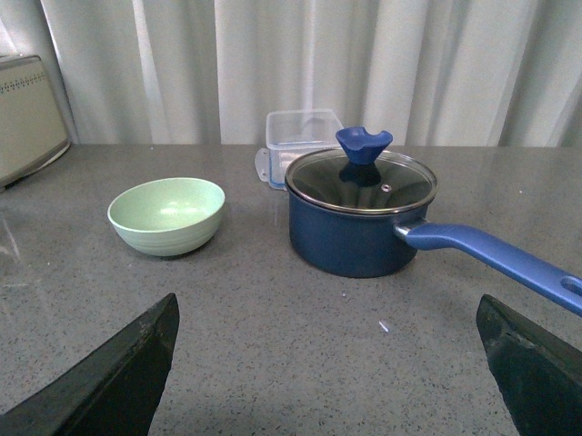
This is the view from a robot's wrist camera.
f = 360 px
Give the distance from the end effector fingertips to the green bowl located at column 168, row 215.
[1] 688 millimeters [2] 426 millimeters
2
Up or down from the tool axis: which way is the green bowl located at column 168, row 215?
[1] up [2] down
2
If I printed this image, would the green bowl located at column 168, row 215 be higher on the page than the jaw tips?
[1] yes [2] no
1
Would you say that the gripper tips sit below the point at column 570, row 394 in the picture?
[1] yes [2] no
2
